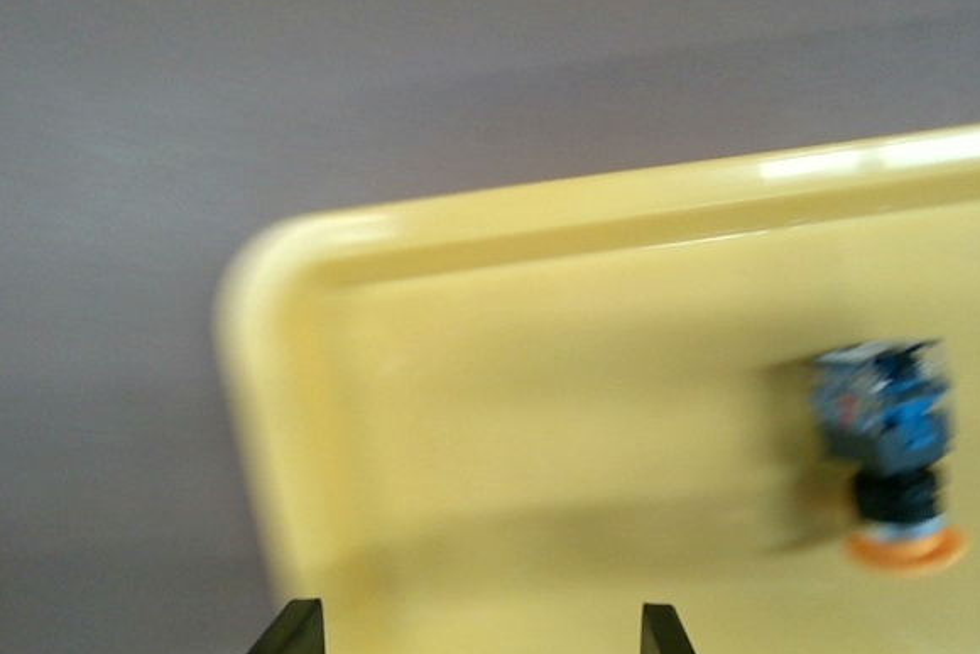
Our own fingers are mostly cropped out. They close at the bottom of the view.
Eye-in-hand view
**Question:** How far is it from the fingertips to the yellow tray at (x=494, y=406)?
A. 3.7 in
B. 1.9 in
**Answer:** A. 3.7 in

